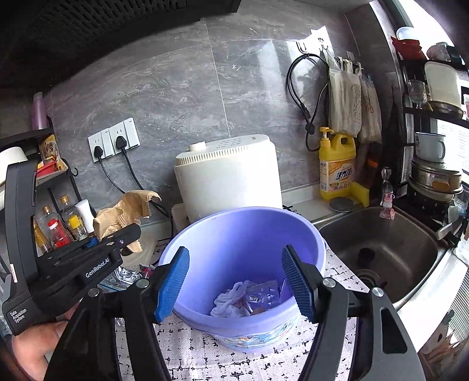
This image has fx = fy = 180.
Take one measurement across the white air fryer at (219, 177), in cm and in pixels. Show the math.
Actual size ≈ 18.6 cm
Edges: (178, 185), (278, 168)
Apparent size = √((278 - 178)² + (185 - 168)²) = 101 px
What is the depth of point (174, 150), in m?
0.482
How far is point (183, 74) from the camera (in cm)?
39.7
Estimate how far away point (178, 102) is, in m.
0.429
